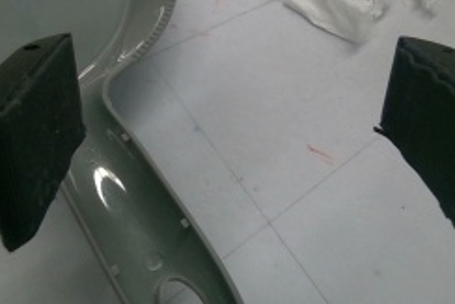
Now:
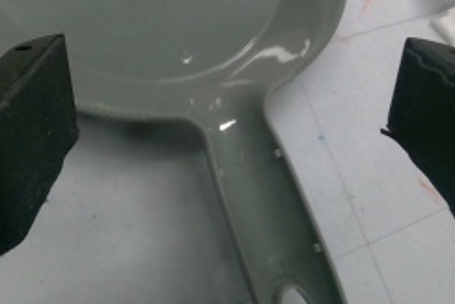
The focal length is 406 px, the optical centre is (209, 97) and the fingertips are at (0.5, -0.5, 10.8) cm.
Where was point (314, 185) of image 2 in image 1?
[198, 176]
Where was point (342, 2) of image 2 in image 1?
out of view
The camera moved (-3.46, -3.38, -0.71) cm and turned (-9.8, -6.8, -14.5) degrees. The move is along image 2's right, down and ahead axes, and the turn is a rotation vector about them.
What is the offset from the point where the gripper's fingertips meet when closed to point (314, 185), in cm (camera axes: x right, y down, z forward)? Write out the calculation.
Match in image 1: (198, 176)
Lens distortion: small
With the camera's turn undone = (198, 176) rotated by (9.8, 6.8, 14.5) degrees = (235, 107)
Shift in x = 235 - 314 = -79 px
Pixels from centre = 235 - 209 = 26 px
Depth = (focal length * move right - pixels from centre * move ahead) / shift = (406 * (-3.46) - 26 * (-0.71)) / (-79) = (-1404.76 - (-18.46)) / (-79) = -1386.3 / (-79) = 17.5 cm
Right of the camera = (x - centre x) * depth / focal length = (314 - 209) * 17.5 / 406 = 4.5 cm
Down from the camera = (y - centre y) * depth / focal length = (185 - 97) * 17.5 / 406 = 3.8 cm
Offset = (right, down, depth) - fingertips = (4.5, 3.8, 17.5) - (0.5, -0.5, 10.8) = (4.0, 4.3, 6.7) cm
Is that point where the fingertips would close? no
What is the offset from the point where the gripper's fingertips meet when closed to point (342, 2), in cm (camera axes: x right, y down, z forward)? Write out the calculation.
Match in image 1: out of view, so can't triangulate
Depth by eye ≈ 19.0 cm
Right of the camera = (x - centre x) * depth / focal length = (342 - 209) * 19.0 / 406 = 6.2 cm
Down from the camera = (y - centre y) * depth / focal length = (2 - 97) * 19.0 / 406 = -4.4 cm
Offset = (right, down, depth) - fingertips = (6.2, -4.4, 19.0) - (0.5, -0.5, 10.8) = (5.7, -3.9, 8.2) cm
Is that point where the fingertips would close? no
